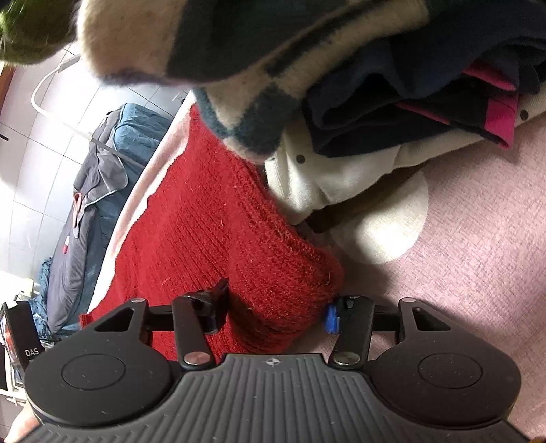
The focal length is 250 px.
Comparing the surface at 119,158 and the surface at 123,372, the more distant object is the surface at 119,158.
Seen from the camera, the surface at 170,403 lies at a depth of 0.040 m.
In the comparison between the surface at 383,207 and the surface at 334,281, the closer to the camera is the surface at 334,281.
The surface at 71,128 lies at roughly 0.881 m from the camera.
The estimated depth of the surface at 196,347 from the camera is 0.061 m.
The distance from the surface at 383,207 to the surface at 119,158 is 0.777 m.
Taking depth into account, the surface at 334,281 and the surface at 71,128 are 1.394 m apart.
